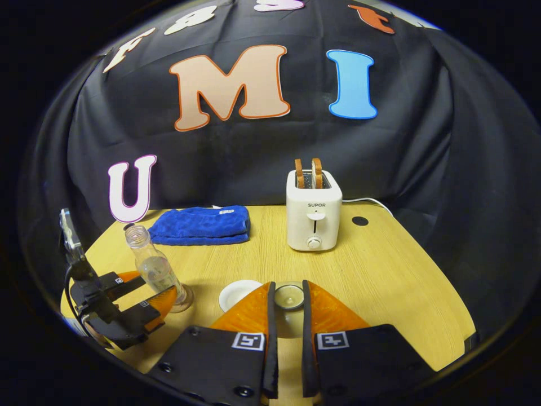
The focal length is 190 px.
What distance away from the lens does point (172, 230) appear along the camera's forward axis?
496 millimetres

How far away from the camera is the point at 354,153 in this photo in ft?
1.743

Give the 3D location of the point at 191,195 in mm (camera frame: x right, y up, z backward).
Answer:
(-315, 36, -675)

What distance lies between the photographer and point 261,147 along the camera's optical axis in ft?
1.852

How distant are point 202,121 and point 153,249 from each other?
18.69 inches

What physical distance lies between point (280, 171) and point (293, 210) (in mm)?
264

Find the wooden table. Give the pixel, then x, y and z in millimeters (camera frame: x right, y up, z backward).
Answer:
[396, 282], at (266, -195, -282)

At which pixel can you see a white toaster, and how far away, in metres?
[314,217], 0.356 metres

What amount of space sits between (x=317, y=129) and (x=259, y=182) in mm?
284

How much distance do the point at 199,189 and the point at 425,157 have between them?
0.889 m

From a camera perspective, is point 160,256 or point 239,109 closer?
point 160,256

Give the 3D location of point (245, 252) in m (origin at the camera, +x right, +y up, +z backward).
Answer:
(-0.066, -0.141, -0.442)

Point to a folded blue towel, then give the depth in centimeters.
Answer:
(201,225), 52.4 centimeters

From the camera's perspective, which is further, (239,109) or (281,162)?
(281,162)

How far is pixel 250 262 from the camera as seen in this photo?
1.334 feet

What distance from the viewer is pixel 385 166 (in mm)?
527

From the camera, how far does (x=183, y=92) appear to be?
43.1cm

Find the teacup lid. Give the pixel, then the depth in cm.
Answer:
(288, 297), 12.1 cm

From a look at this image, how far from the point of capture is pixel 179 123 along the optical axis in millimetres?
502

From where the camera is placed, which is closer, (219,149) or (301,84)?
(301,84)

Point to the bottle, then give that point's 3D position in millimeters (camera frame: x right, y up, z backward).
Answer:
(156, 274), at (-173, -116, -210)

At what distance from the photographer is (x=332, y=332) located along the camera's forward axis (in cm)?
6.3
